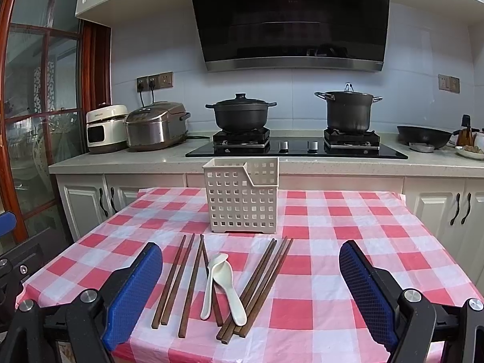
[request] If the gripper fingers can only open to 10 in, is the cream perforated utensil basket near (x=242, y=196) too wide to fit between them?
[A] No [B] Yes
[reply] A
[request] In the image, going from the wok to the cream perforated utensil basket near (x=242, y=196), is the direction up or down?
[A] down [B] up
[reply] A
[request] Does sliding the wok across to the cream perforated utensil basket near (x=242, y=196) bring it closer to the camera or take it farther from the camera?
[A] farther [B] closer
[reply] B
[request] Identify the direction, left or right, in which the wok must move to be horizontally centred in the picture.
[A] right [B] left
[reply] B
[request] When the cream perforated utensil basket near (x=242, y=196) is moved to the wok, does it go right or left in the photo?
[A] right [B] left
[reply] A
